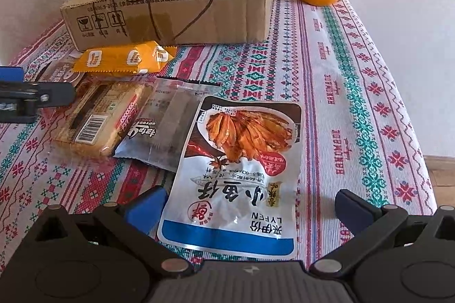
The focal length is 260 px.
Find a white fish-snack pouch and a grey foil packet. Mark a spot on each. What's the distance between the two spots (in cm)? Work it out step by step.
White fish-snack pouch: at (236, 169), depth ~ 15.3 cm
Grey foil packet: at (159, 128), depth ~ 16.5 cm
Gap across the image ~ 5.8 cm
Depth gap = 16.5 - 15.3 = 1.2 cm
Total distance = sqrt(gap across the image**2 + depth gap**2) = sqrt(5.8**2 + 1.2**2) = 5.9 cm
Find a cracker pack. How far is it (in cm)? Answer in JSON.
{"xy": [97, 118], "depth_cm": 16.6}
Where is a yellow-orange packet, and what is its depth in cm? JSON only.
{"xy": [125, 58], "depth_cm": 17.5}
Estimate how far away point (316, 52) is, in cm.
26.7
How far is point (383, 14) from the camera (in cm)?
44.7
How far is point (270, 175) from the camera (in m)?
0.154
